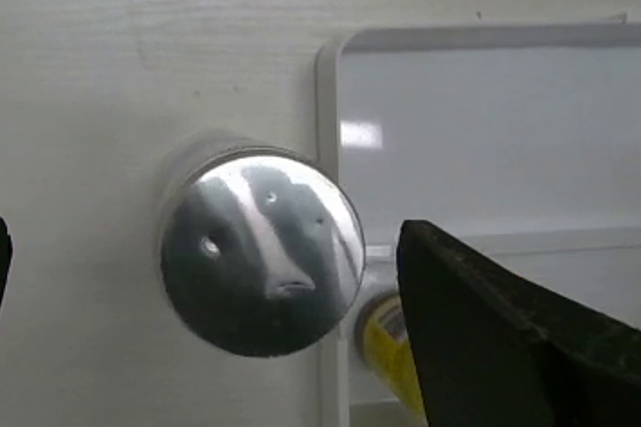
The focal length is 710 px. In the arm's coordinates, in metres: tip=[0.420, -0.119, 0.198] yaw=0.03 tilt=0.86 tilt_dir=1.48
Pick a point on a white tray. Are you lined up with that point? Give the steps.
White tray: pixel (528, 139)
Spot straight below the gripper: (185, 213)
Error right in the image ~ 0.179 m
Error up in the image ~ 0.017 m
Image right, in the arm's axes = (cos(yaw), sin(yaw)) = (cos(0.03), sin(0.03)) = (1.000, 0.030)
Image up, in the arm's axes = (-sin(yaw), cos(yaw)) = (-0.030, 1.000)
Move = error right * image right + error up * image up = 0.179 * (1.000, 0.030) + 0.017 * (-0.030, 1.000) = (0.178, 0.022) m
Goal = tip + move = (0.420, -0.119) + (0.178, 0.022) = (0.598, -0.097) m
Distance to move = sqrt(0.178**2 + 0.022**2) = 0.179 m
Lined up (within 0.02 m)? 0.179 >= 0.02, so no
